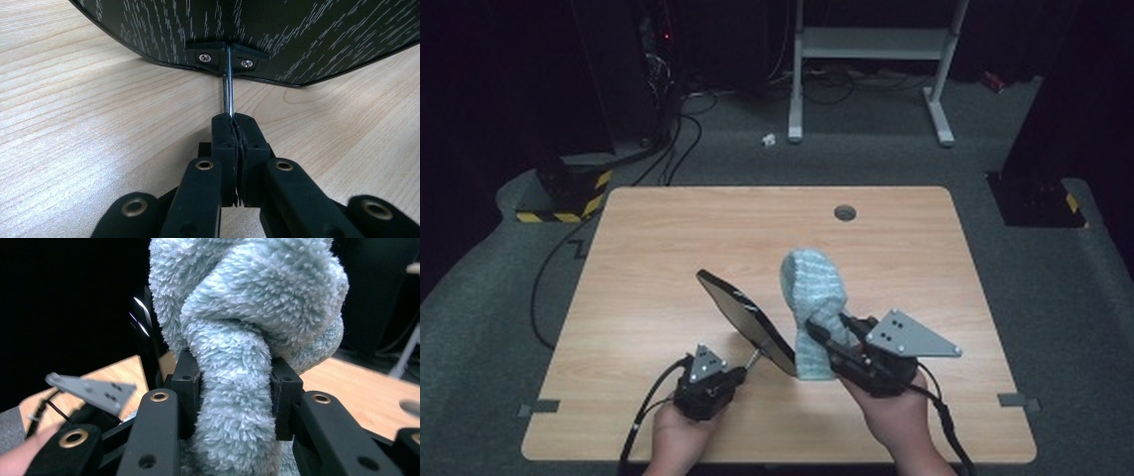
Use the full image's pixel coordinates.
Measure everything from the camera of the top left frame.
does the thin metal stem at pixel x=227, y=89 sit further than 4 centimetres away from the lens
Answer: Yes.
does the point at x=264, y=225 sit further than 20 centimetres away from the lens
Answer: No.
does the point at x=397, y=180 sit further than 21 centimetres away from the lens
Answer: No.
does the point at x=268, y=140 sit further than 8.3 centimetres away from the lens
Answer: Yes.
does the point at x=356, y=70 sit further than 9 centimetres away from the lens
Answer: Yes.
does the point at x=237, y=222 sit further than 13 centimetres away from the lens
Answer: No.
